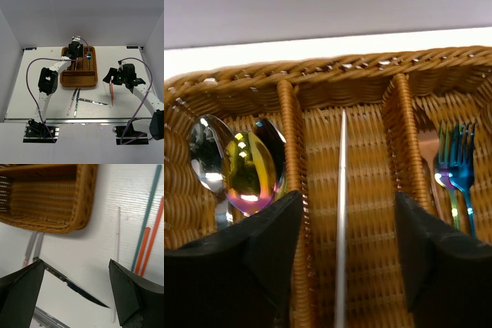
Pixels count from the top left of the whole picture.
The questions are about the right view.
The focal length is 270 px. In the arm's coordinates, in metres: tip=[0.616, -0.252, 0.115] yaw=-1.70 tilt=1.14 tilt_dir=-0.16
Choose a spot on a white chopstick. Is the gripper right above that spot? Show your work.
White chopstick: pixel (342, 205)
Where the gripper would land: (344, 210)
Gap right in the image ≈ -0.002 m
Gap up in the image ≈ 0.004 m
Image right, in the arm's axes = (cos(yaw), sin(yaw)) = (cos(-1.70), sin(-1.70)) = (-0.129, -0.992)
Image up, in the arm's axes = (-sin(yaw), cos(yaw)) = (0.992, -0.129)
Move = gap right × image right + gap up × image up = -0.002 × (-0.129, -0.992) + 0.004 × (0.992, -0.129) = (0.004, 0.001) m
Goal = tip + move = (0.616, -0.252) + (0.004, 0.001) = (0.620, -0.251) m
Distance to move = √(0.004² + 0.001²) = 0.004 m
Lined up (within 0.02 m)? 0.004 < 0.02, so yes
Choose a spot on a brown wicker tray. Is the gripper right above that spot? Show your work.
Brown wicker tray: pixel (396, 61)
Where the gripper would land: (344, 210)
Gap right in the image ≈ 0.036 m
Gap up in the image ≈ 0.108 m
Image right, in the arm's axes = (cos(yaw), sin(yaw)) = (cos(-1.70), sin(-1.70)) = (-0.129, -0.992)
Image up, in the arm's axes = (-sin(yaw), cos(yaw)) = (0.992, -0.129)
Move = gap right × image right + gap up × image up = 0.036 × (-0.129, -0.992) + 0.108 × (0.992, -0.129) = (0.102, -0.050) m
Goal = tip + move = (0.616, -0.252) + (0.102, -0.050) = (0.718, -0.302) m
Distance to move = √(0.102² + (-0.050)²) = 0.114 m
Lined up (within 0.02 m)? 0.114 ≥ 0.02, so no
